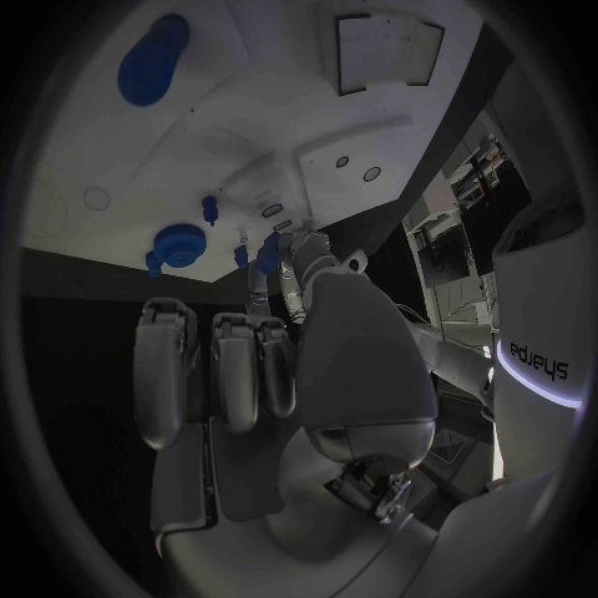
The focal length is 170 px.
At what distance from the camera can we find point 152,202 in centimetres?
10.2

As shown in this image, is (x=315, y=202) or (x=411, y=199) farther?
(x=411, y=199)

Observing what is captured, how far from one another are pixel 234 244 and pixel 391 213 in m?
0.321

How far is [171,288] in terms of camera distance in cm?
27.0

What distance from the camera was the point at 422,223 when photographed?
1242mm

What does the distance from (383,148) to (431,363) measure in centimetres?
50.8

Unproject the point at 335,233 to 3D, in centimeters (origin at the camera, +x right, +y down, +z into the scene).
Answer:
(8.4, -10.6, 32.7)

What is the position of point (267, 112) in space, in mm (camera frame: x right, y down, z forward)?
(-18, -98, 83)

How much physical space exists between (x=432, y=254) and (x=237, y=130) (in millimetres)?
1802

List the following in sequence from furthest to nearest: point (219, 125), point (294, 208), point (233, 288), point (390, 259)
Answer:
point (390, 259)
point (233, 288)
point (294, 208)
point (219, 125)

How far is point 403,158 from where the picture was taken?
145 millimetres

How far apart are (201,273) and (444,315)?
181.69 inches

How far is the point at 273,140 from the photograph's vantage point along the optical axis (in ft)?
0.346

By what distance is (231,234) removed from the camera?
0.673ft

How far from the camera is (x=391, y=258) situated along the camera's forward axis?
4.493 feet

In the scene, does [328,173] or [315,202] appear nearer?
[328,173]

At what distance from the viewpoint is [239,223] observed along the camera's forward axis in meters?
0.190

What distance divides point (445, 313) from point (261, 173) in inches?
182.01

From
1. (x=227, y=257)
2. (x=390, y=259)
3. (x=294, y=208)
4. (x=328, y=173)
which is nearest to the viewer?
(x=328, y=173)

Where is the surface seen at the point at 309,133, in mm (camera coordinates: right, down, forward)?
(12, -105, 108)

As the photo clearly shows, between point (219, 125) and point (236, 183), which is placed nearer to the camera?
point (219, 125)

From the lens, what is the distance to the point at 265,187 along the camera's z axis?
141 mm

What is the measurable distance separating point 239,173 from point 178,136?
5.7 centimetres
